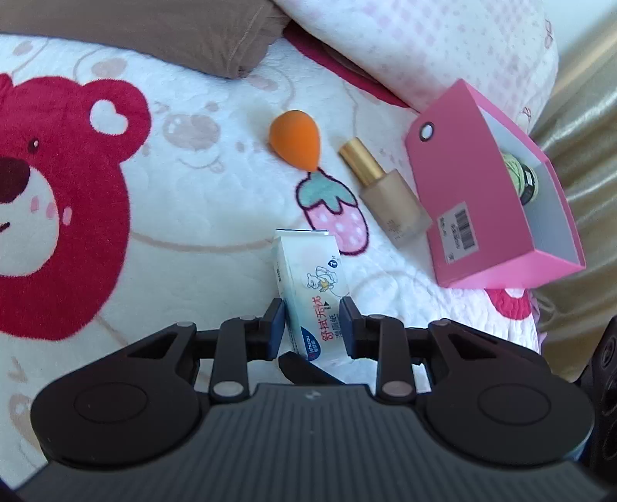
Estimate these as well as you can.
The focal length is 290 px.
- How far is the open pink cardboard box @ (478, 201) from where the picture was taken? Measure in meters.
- 0.225m
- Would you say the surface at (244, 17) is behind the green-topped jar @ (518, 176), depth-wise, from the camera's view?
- No
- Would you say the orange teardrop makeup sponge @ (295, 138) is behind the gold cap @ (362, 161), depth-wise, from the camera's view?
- No
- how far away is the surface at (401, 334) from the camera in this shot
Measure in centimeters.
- 8.7cm
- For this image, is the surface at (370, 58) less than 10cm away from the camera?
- No
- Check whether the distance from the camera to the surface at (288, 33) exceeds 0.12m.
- Yes
